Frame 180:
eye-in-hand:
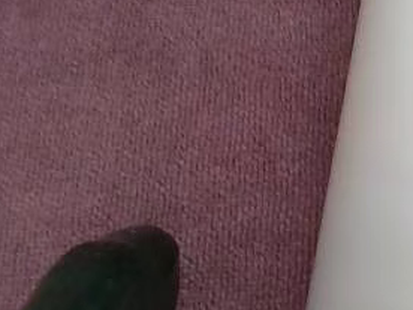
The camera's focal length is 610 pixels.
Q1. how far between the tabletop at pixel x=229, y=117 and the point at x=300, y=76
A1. 0.016 m.

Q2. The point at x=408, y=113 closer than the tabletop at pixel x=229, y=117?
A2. Yes.

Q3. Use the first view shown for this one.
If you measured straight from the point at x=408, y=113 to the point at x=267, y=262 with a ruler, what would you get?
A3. 0.039 m.

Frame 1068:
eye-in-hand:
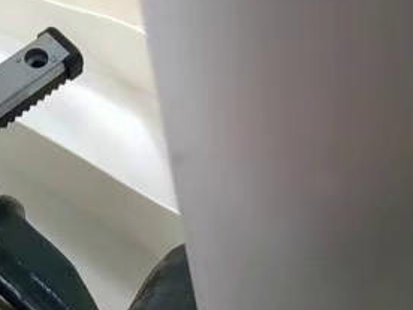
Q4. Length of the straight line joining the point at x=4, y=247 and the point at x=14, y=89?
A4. 0.043 m.

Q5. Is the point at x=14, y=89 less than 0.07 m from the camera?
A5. No.

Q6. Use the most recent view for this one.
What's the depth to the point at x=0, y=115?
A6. 0.165 m.

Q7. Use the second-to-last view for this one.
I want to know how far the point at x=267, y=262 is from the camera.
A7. 0.108 m.

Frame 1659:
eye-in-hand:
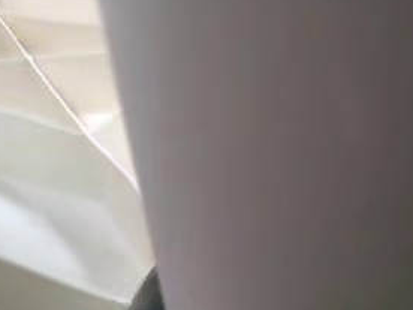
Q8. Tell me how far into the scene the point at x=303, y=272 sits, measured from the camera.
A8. 0.055 m.

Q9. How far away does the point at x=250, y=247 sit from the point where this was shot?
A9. 0.056 m.

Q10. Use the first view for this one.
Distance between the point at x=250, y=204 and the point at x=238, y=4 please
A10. 0.043 m.

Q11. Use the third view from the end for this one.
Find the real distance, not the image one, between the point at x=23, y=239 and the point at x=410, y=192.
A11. 0.081 m.

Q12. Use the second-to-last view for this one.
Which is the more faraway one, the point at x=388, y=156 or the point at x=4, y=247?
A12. The point at x=4, y=247.

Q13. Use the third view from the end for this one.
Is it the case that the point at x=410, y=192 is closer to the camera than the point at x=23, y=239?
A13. Yes.

